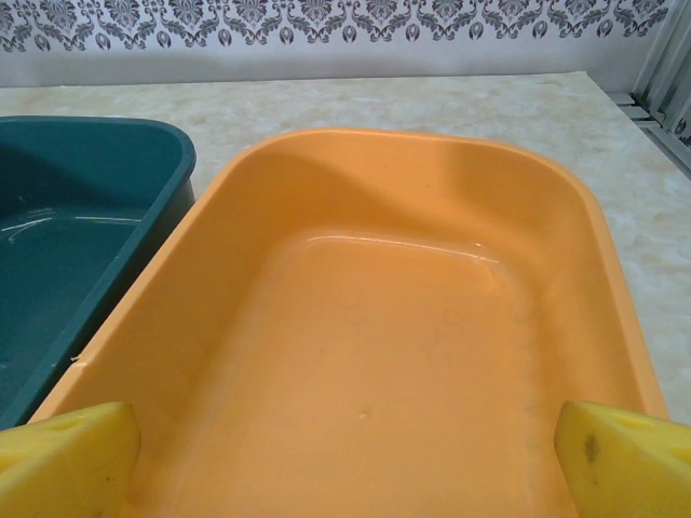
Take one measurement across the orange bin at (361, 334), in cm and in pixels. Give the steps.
Actual size ≈ 16.6 cm
Edges: (105, 323), (637, 323)
Apparent size = 637 − 105 = 532 px
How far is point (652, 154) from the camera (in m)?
0.315
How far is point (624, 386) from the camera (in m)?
0.119
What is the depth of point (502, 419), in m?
0.171
